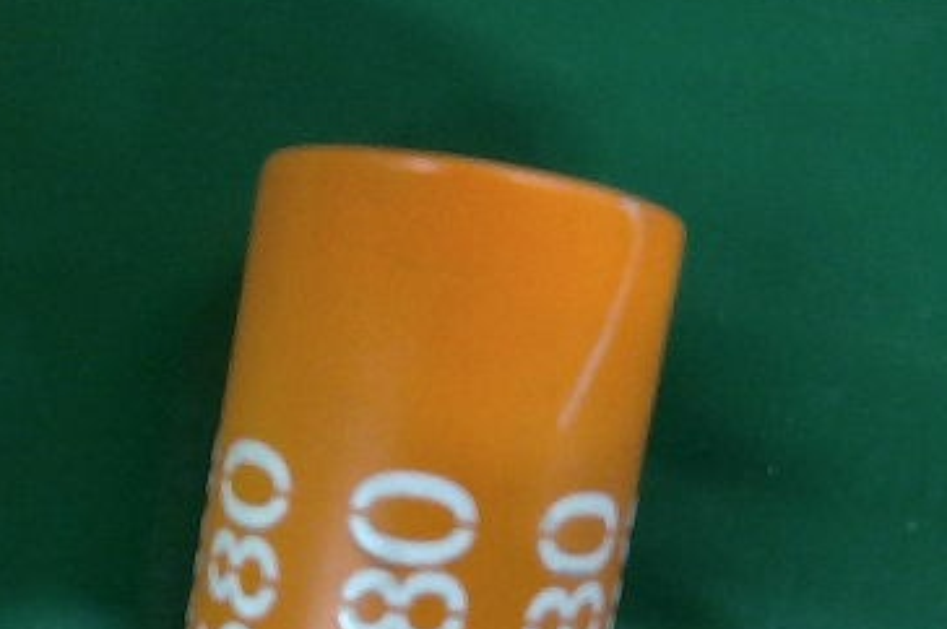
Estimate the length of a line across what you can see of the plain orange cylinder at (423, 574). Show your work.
Real size ≈ 4.5 cm
Edge pixels: (202, 536), (615, 607)
Size in the image = √((615 - 202)² + (607 - 536)²) = 419 px
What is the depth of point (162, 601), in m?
0.149
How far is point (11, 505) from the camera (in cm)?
14.5
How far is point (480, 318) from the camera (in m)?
0.115
